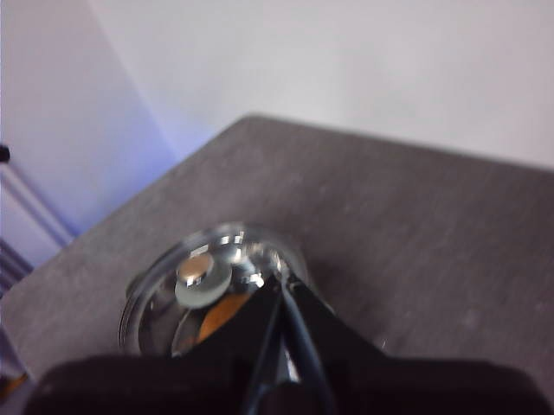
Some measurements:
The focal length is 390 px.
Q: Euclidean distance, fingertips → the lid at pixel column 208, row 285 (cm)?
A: That's about 31.9 cm.
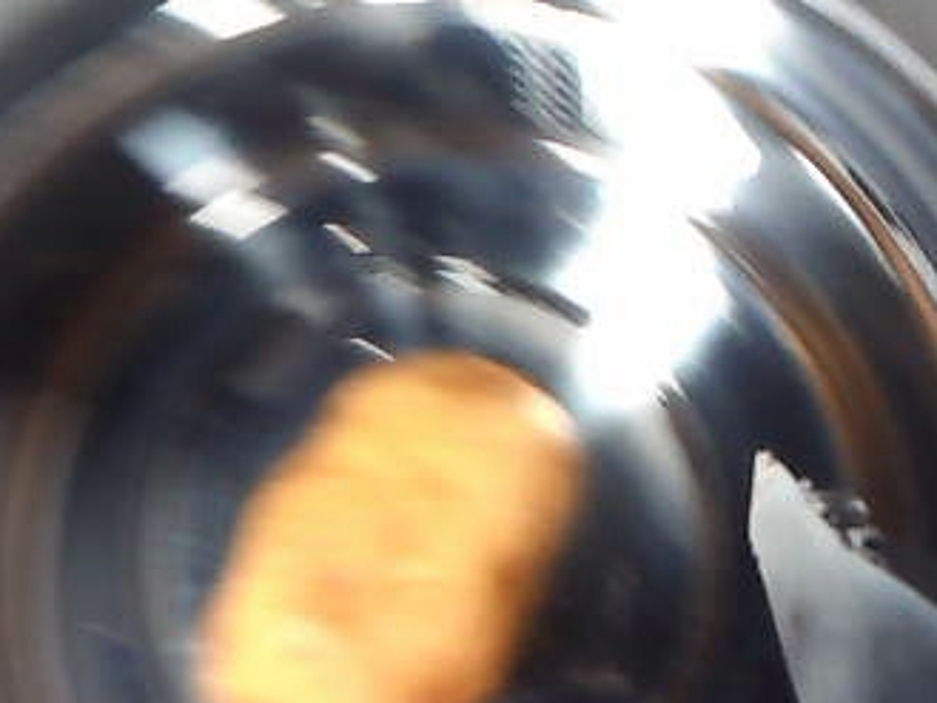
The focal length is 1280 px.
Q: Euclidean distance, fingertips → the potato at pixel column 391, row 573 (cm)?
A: That's about 10.8 cm.
